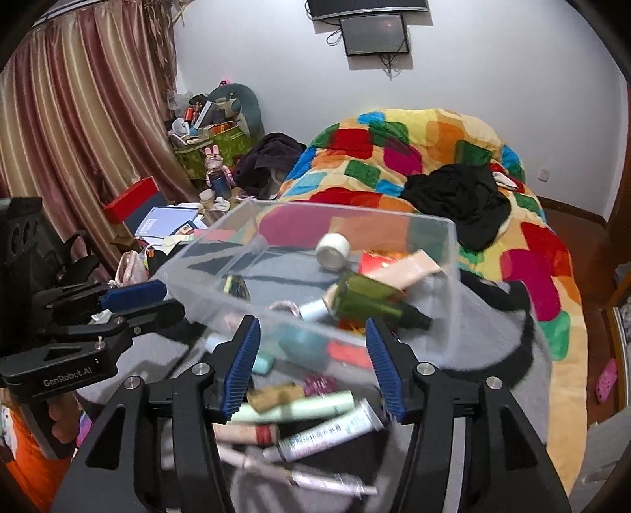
The distance from the teal tape roll seen at column 302, row 341 to the beige tube seen at column 410, row 266 is 13.3 cm.
The distance from the patchwork quilt seen at column 414, row 158 to the green bottle seen at column 367, row 296 is 68.3 cm.
The distance from the white tape roll seen at column 333, row 249 to the small green-yellow block seen at column 237, row 288 is 11.2 cm.
The distance from the spot at column 441, row 225 to the spot at column 224, row 77 is 207.2 cm.
The distance from the spot at column 327, row 107 to the spot at column 497, row 346 is 173.4 cm.
